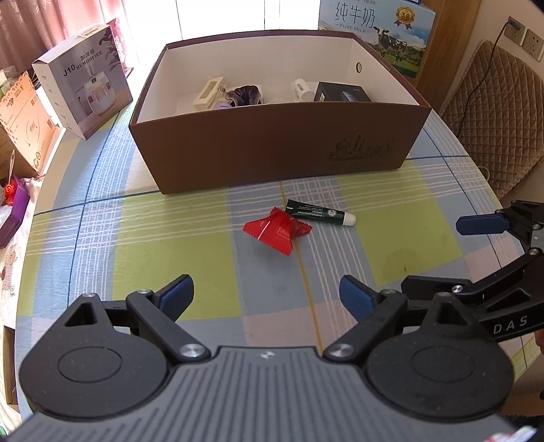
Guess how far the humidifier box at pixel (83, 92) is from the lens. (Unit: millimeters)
320
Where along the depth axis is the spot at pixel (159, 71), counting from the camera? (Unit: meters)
0.313
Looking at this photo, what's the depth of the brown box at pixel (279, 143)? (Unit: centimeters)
26.8
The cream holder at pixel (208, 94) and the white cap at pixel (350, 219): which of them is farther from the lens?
cream holder
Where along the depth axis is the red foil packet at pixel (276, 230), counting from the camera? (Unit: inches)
9.8
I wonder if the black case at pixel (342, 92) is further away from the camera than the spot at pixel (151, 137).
Yes.
